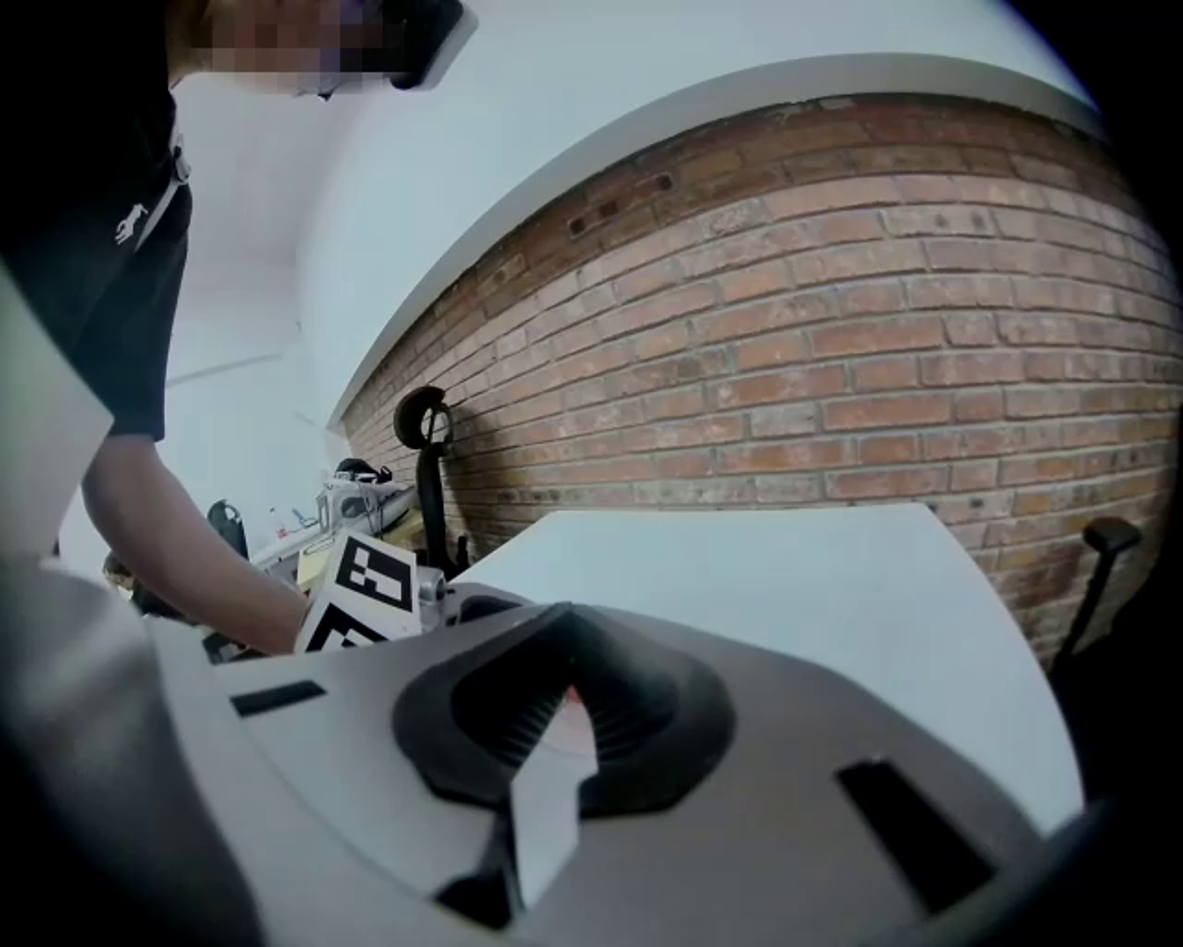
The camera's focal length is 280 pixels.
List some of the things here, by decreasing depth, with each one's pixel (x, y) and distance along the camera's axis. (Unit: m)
1. black office chair: [422, 420]; 0.743 m
2. black and white marker cube: [366, 592]; 0.131 m

